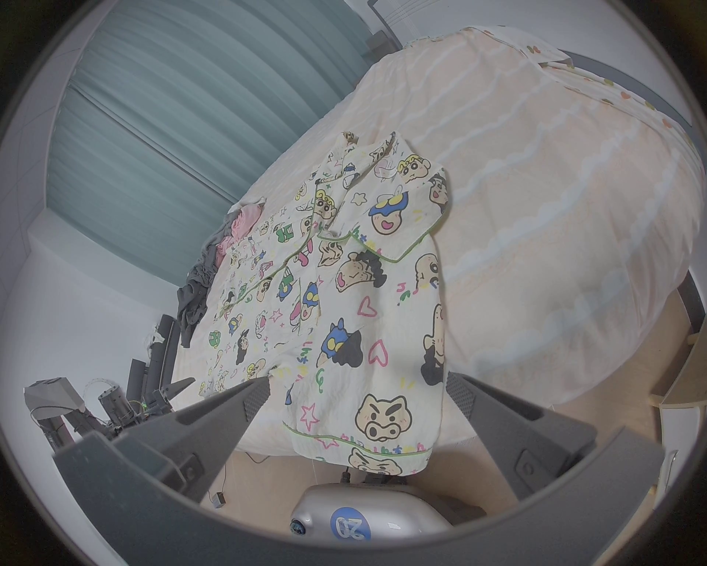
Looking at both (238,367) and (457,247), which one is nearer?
(457,247)

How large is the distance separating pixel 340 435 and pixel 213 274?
84.9 centimetres

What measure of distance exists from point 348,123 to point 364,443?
28.29 inches

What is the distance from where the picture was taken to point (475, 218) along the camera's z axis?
151 mm

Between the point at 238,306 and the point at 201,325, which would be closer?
the point at 238,306

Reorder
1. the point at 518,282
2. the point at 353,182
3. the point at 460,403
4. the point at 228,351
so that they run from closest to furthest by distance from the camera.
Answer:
the point at 460,403, the point at 518,282, the point at 353,182, the point at 228,351

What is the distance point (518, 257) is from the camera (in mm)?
116

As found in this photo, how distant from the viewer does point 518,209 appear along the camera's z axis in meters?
0.125

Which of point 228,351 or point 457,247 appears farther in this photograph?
point 228,351

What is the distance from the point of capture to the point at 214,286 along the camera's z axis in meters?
0.666

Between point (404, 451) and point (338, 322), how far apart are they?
0.423ft

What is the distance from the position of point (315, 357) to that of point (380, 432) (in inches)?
3.71

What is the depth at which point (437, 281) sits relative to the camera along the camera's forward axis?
5.78 inches

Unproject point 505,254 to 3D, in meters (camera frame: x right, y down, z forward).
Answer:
(0.119, -0.023, 0.124)

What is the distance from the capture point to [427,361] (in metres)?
0.132

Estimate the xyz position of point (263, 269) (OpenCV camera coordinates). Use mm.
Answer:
(-180, -28, 362)

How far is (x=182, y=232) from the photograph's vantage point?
1.499 metres

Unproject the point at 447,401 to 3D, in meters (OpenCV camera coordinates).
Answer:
(0.068, 0.086, 0.116)

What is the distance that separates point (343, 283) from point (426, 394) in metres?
0.117

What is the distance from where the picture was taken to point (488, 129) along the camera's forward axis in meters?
0.169

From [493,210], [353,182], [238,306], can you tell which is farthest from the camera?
[238,306]

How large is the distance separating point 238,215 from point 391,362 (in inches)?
28.17

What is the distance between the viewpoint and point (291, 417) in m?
0.178
